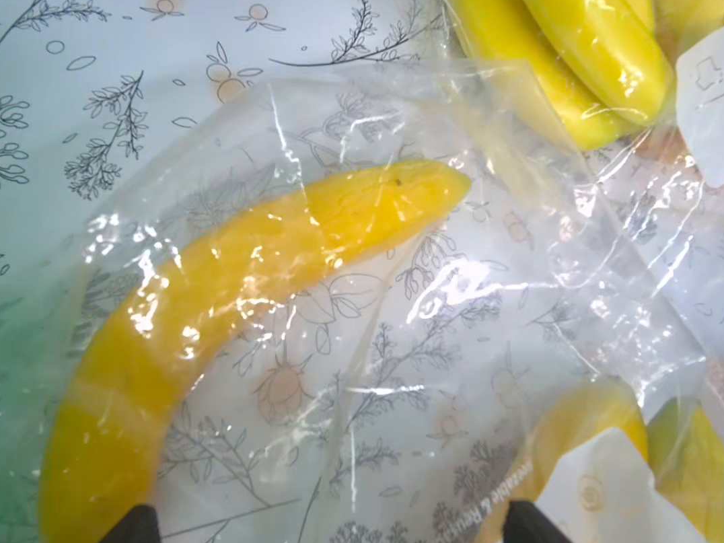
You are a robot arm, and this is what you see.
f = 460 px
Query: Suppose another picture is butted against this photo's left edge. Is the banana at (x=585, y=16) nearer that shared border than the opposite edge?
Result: no
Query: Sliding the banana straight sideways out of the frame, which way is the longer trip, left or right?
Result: left
